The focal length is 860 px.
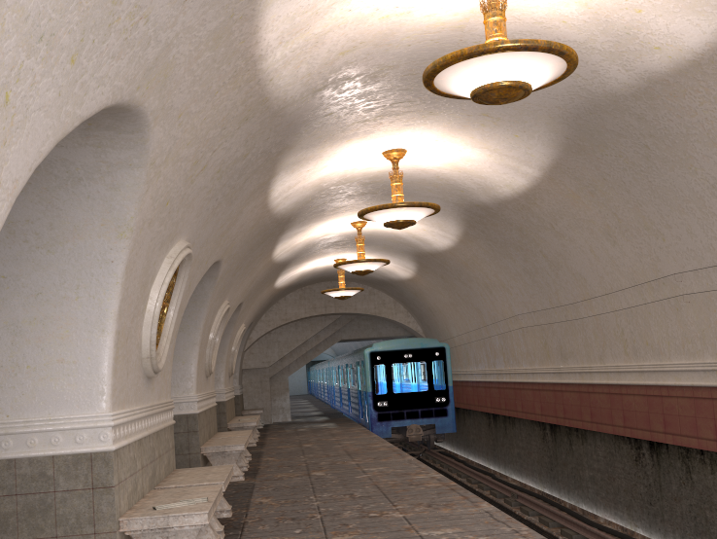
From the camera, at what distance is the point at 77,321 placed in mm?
5841

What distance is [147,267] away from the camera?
6530 millimetres

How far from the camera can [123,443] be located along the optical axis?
20.1 ft

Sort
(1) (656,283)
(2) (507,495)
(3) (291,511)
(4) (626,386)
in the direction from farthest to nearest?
1. (2) (507,495)
2. (4) (626,386)
3. (1) (656,283)
4. (3) (291,511)

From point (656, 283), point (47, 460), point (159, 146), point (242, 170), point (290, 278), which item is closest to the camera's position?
point (159, 146)

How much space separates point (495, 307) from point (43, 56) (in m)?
13.8

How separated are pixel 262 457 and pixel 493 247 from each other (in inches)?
213

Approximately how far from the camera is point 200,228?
8.09m

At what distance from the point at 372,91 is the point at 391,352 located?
13.7 metres

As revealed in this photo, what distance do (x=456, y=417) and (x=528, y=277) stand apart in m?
9.66

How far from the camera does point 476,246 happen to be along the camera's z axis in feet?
47.9

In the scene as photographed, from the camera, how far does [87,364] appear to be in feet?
19.2

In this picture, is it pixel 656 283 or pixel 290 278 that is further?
pixel 290 278

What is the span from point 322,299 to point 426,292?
4.70 m

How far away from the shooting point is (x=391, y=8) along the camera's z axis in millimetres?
6191

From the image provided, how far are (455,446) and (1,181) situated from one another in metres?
20.7

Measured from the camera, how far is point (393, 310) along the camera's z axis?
81.4 ft

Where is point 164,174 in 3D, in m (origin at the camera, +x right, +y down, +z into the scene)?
(-1.30, -0.63, 5.79)

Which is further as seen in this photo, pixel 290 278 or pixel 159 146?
pixel 290 278

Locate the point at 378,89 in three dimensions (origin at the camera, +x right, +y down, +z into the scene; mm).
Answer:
(183, -1656, 8000)

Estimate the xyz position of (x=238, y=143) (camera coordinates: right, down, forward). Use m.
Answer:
(-0.98, -1.03, 7.11)

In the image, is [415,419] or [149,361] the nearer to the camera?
[149,361]

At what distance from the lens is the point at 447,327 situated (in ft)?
70.0
